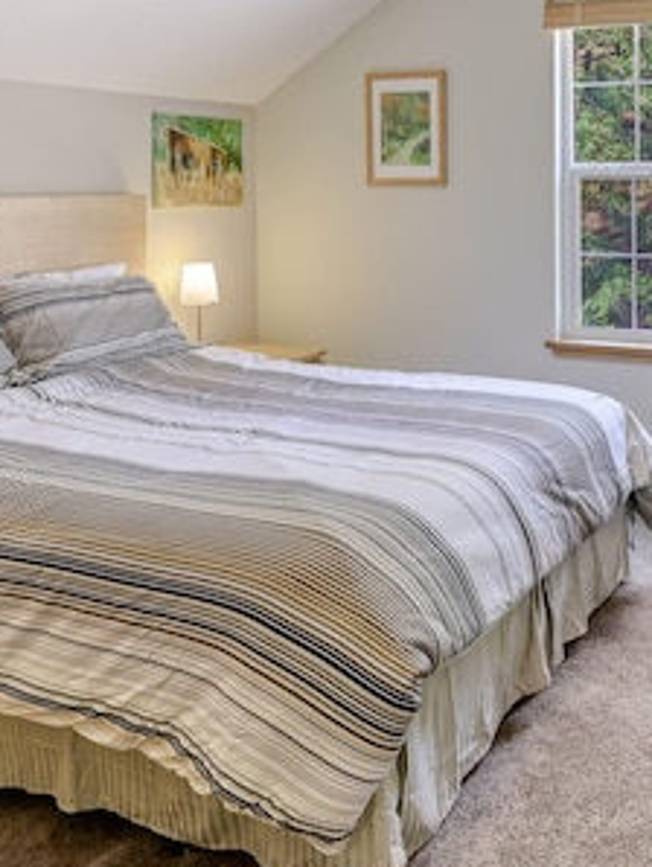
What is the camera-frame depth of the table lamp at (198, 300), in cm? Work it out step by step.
Edges: (199, 261), (199, 342)
Actual size parallel to the image plane ≈ 32.7 cm
Size in the image = 342 - 261 = 81 px
Focal length ≈ 1130 px
Depth = focal length * actual size / size in the image = 1130 * 32.7 / 81 = 456.2 cm
